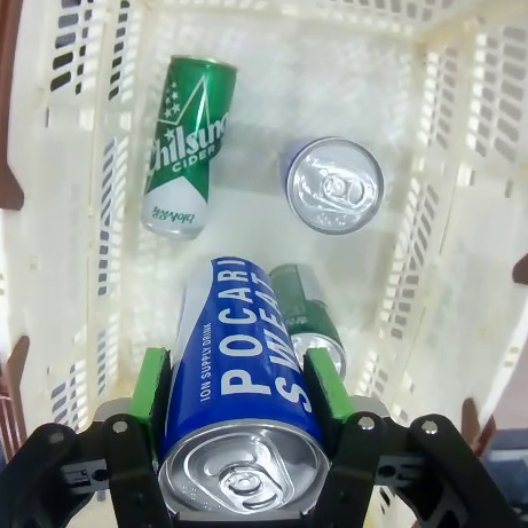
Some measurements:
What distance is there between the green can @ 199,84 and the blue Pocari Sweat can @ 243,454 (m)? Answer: 0.243
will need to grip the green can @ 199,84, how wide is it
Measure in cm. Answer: 4.6
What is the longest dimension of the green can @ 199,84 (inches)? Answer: 5.1
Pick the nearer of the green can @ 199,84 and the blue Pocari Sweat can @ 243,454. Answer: blue Pocari Sweat can
